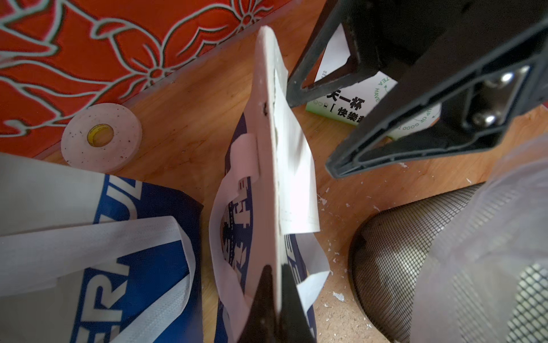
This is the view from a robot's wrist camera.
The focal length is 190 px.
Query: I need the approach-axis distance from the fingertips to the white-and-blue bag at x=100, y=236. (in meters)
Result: 0.033 meters.
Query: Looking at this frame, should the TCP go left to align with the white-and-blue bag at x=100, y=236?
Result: yes
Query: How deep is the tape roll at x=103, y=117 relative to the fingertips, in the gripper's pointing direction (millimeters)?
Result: That'd be 276 millimeters.
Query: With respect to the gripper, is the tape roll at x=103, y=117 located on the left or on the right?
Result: That's left.
